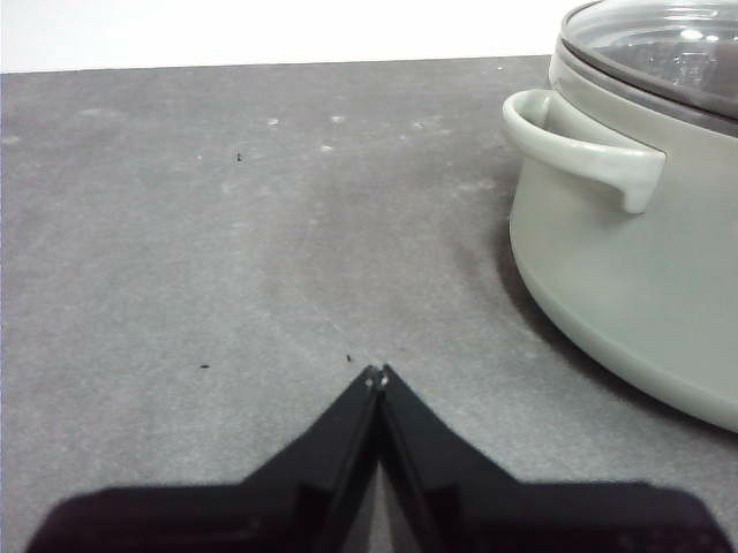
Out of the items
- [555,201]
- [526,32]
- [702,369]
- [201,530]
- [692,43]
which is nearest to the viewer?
[201,530]

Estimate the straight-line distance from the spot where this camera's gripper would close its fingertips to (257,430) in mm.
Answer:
119

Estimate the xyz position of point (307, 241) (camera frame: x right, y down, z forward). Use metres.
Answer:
(-0.047, -0.024, 0.352)

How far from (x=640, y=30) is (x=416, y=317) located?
209 mm

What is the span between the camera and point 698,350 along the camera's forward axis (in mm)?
198

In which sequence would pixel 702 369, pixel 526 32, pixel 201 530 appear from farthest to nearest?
1. pixel 526 32
2. pixel 702 369
3. pixel 201 530

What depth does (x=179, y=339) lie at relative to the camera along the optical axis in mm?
276

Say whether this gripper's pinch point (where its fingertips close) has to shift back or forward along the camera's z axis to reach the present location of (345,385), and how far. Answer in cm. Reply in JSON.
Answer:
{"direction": "forward", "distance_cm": 12.0}

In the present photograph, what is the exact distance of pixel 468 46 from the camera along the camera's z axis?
71.2 centimetres

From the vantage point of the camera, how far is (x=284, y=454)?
0.087 meters

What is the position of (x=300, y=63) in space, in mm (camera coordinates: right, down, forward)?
(-100, -277, 681)

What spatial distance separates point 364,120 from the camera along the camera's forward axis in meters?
0.527

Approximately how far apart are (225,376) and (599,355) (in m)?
0.176

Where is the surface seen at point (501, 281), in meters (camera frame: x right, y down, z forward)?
(0.075, 0.003, 0.319)

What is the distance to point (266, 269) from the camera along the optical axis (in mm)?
327

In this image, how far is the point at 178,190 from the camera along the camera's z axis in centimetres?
40.6

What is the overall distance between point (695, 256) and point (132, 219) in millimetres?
341

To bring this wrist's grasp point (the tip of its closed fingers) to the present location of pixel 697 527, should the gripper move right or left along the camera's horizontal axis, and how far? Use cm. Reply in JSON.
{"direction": "right", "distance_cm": 3.2}

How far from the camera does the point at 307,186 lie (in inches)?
16.38

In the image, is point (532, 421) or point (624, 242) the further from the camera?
point (532, 421)

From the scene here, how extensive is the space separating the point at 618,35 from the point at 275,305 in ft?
0.809

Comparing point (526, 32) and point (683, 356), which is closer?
point (683, 356)

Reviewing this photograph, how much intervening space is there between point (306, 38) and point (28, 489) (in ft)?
2.009

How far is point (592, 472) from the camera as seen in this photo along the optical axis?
8.56 inches

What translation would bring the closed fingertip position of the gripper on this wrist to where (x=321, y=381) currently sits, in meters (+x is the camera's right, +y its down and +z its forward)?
(-0.027, 0.024, 0.121)

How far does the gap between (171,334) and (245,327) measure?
3.8 cm

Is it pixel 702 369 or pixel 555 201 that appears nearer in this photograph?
pixel 702 369
